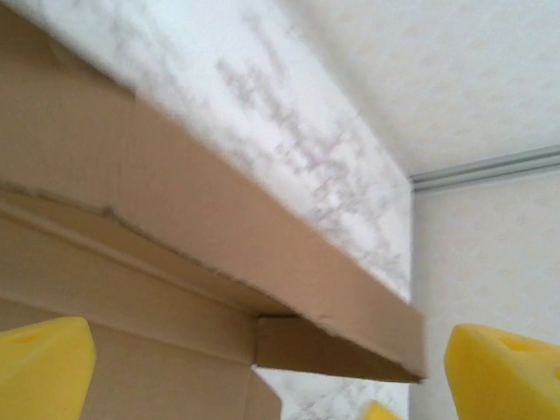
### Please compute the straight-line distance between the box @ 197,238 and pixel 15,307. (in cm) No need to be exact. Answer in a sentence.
The direct distance between the box @ 197,238 and pixel 15,307 works out to 16 cm.

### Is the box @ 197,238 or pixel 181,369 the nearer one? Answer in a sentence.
Between the box @ 197,238 and pixel 181,369, the lens is nearest to the box @ 197,238.

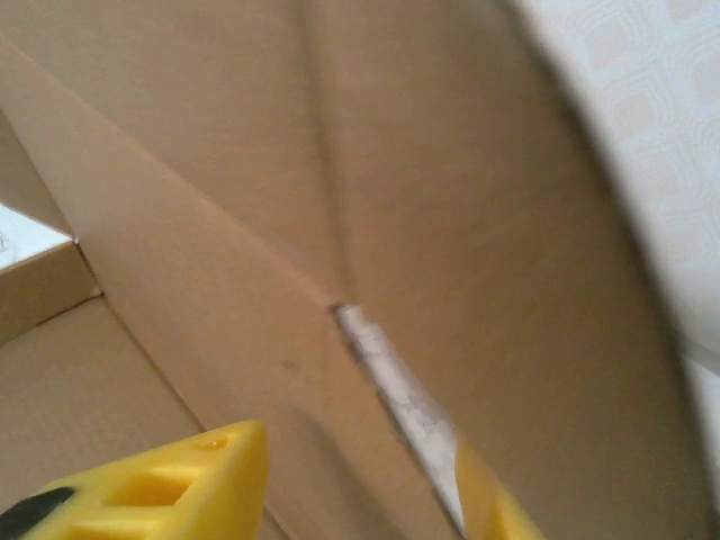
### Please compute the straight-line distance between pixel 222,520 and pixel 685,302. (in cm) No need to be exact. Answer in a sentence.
The direct distance between pixel 222,520 and pixel 685,302 works out to 36 cm.

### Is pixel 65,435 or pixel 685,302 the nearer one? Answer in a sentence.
Between pixel 65,435 and pixel 685,302, the lens is nearest to pixel 65,435.

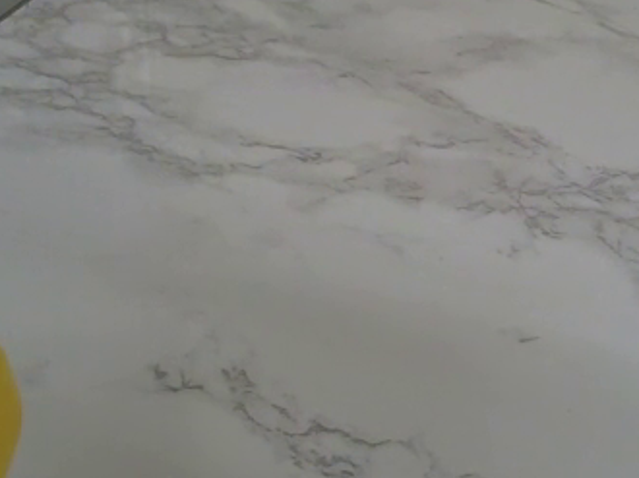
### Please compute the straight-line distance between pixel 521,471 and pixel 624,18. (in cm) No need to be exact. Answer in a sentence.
The direct distance between pixel 521,471 and pixel 624,18 works out to 28 cm.

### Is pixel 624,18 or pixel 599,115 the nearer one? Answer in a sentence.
Between pixel 624,18 and pixel 599,115, the lens is nearest to pixel 599,115.

